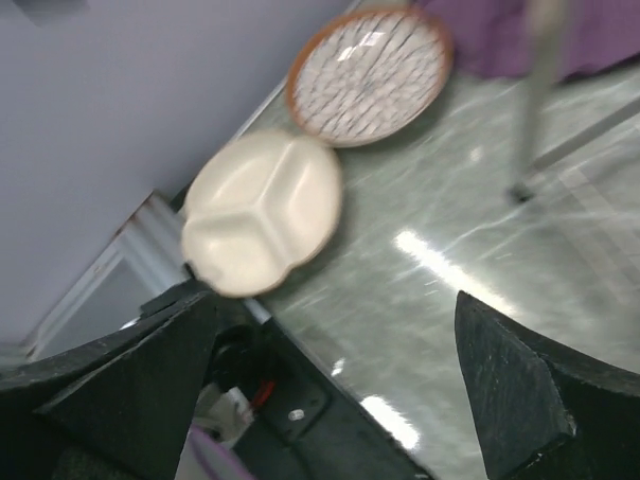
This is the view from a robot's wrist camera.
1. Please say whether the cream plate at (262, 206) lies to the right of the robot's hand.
no
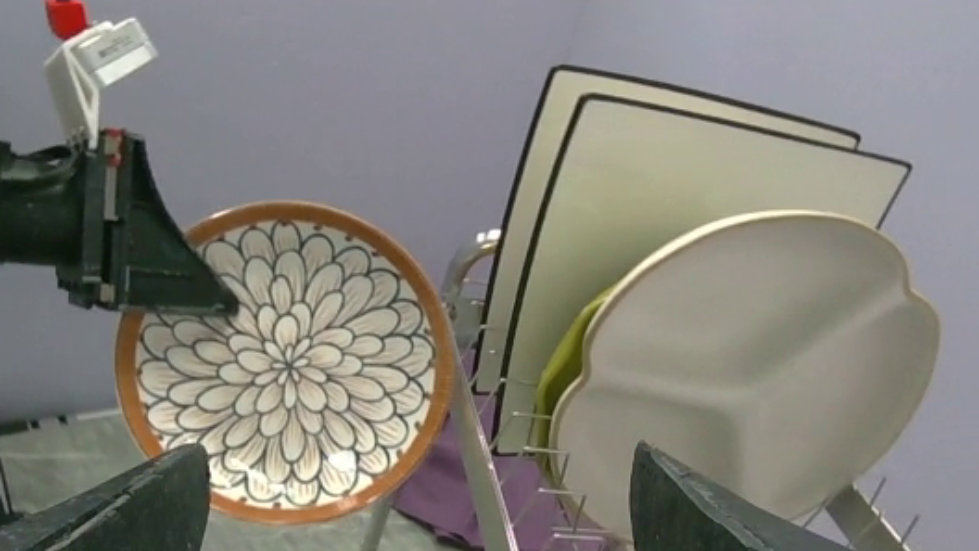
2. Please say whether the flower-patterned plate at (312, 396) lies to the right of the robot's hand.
no
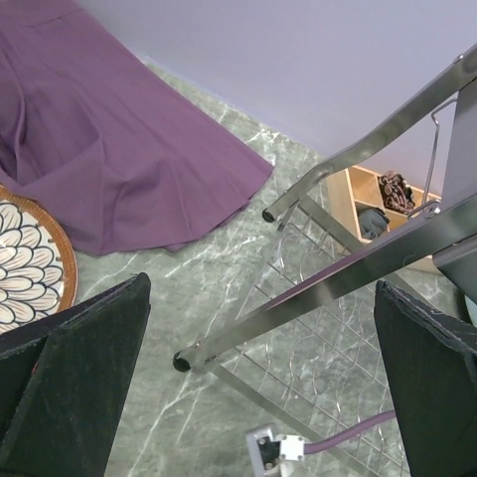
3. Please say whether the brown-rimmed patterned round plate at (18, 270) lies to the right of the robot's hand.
no
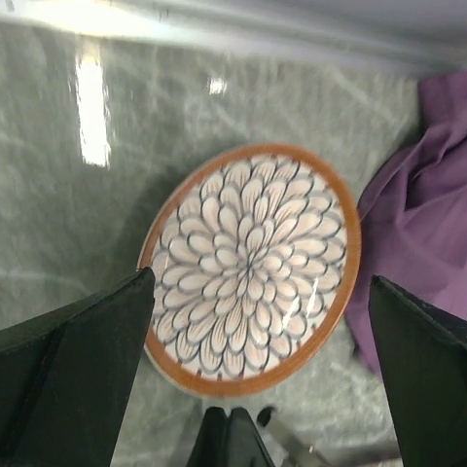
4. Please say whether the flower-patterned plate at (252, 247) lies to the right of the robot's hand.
no
